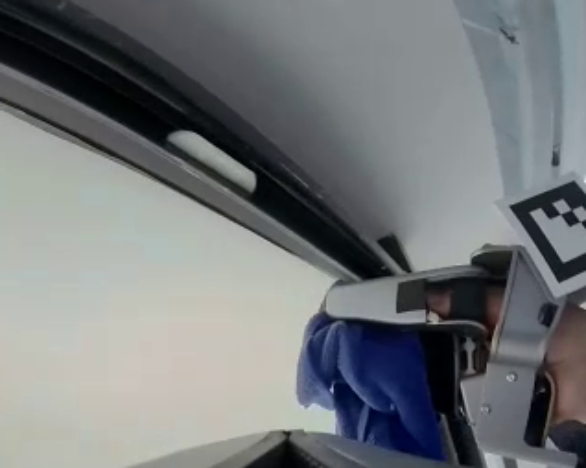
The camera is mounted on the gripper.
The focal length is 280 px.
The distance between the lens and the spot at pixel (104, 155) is 24.3 cm.
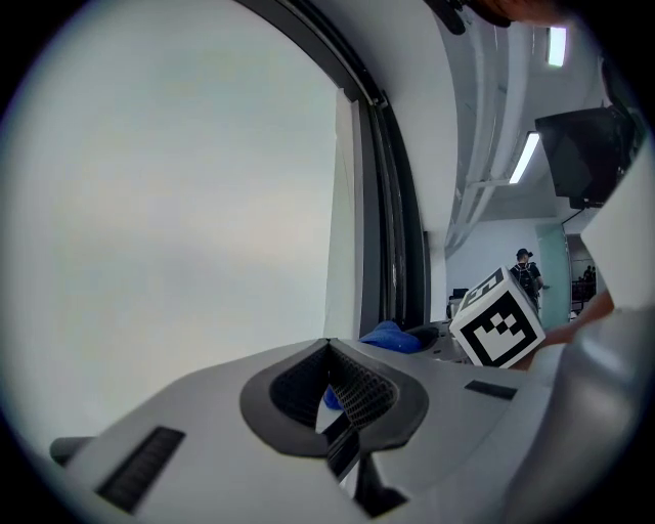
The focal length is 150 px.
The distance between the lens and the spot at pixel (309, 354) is 8.1 cm.
